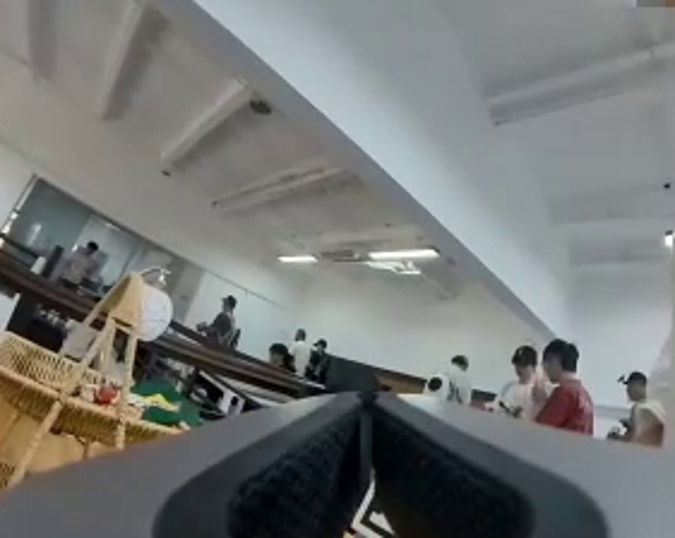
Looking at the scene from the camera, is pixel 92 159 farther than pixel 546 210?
Yes

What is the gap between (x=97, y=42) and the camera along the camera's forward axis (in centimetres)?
349.0

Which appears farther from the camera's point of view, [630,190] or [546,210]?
[546,210]

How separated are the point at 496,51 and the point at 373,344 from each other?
439.4 centimetres

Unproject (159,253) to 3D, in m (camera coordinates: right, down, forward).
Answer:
(-2.936, -0.211, 5.711)

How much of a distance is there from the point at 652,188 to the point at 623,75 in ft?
4.709

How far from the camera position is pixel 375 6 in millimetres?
1870

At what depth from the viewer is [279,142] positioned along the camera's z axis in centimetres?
428.0

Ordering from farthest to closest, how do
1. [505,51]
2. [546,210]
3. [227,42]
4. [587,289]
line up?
1. [587,289]
2. [546,210]
3. [505,51]
4. [227,42]

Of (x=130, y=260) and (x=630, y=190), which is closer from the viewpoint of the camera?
(x=630, y=190)

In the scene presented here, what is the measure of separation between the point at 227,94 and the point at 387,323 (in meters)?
3.988

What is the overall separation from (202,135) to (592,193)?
4.707 metres

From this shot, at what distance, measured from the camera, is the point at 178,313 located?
5.878 metres

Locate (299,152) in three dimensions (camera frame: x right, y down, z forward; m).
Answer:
(-0.489, -1.442, 4.339)

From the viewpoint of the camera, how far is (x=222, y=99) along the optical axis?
3.867 meters

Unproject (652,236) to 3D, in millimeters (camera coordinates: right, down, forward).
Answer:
(3546, -271, 3274)

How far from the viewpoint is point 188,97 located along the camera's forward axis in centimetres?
408.1

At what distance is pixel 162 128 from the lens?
487.7cm

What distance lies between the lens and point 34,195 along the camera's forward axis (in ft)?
15.135

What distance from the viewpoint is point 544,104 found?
2.413 metres

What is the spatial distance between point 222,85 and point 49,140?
3.191 m

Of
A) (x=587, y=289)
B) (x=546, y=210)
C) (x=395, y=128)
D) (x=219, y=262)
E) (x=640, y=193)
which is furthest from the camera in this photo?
(x=219, y=262)

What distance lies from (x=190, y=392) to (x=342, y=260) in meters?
3.217
